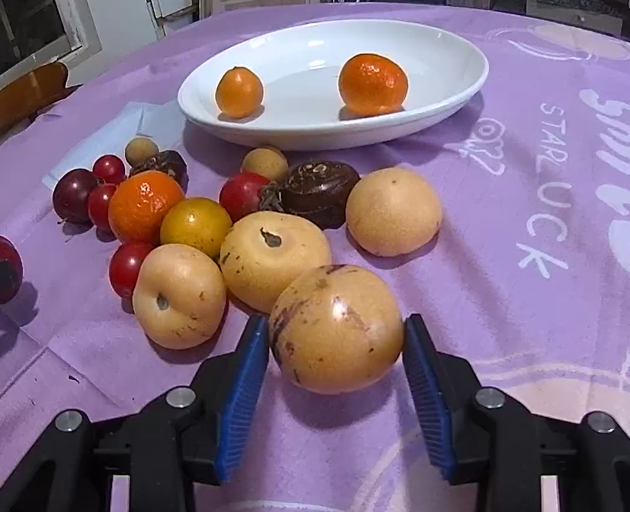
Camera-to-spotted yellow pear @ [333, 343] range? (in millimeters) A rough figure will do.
109
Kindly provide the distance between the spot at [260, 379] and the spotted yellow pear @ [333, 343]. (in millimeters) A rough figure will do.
24
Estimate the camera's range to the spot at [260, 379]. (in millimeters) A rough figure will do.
107
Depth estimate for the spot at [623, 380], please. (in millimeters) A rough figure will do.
117
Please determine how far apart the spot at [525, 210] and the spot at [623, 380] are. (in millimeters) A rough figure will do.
107
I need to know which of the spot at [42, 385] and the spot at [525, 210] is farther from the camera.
spot at [525, 210]
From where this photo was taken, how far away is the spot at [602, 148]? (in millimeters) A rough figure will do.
216
